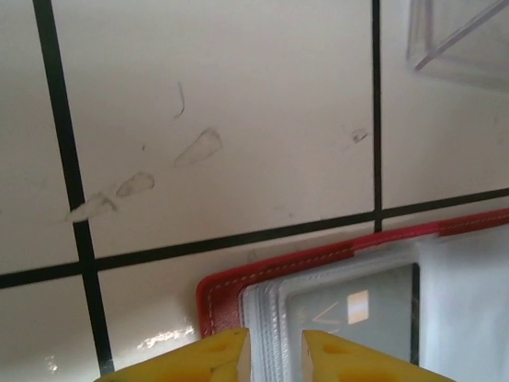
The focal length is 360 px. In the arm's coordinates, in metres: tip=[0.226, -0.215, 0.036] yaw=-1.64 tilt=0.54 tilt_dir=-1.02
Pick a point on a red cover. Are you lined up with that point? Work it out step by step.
Red cover: pixel (220, 289)
Going straight down, the gripper lands at: (245, 314)
Error right in the picture ≈ -0.007 m
Error up in the picture ≈ 0.009 m
Picture right, in the arm's axes = (cos(yaw), sin(yaw)) = (cos(-1.64), sin(-1.64)) = (-0.069, -0.998)
Picture up, in the arm's axes = (-sin(yaw), cos(yaw)) = (0.998, -0.069)
Move = error right × picture right + error up × picture up = -0.007 × (-0.069, -0.998) + 0.009 × (0.998, -0.069) = (0.009, 0.006) m
Target = tip + move = (0.226, -0.215) + (0.009, 0.006) = (0.235, -0.209) m
Length of the move = √(0.009² + 0.006²) = 0.011 m
Lined up (within 0.02 m)? 0.011 < 0.02, so yes
